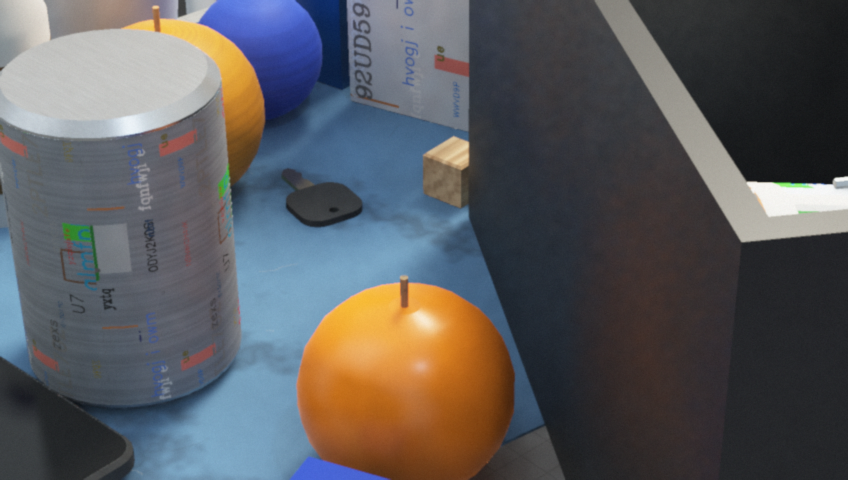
Prompt: How far into the scene is the spot at pixel x=657, y=435, counting from the camera? Report lengths in cm. A rough figure will do.
Response: 45 centimeters

Prompt: Is the key at x=320, y=201 nearer to the point the photo was taken from than the spot at pixel x=689, y=261? Write 1 for yes and 0 for no.
Response: 0

Prompt: Work out how far the can at x=120, y=216 is from the cube at x=447, y=172. Report lengths in cm. A rough figure will do.
Response: 18 centimeters

Prompt: How far does the camera sit from the spot at pixel x=339, y=347? Report lengths in cm. A rough figure will do.
Response: 53 centimeters

Prompt: Can you tell how far the ball at x=272, y=47 is from the camera? Report lengths in cm. A rough figure will do.
Response: 74 centimeters

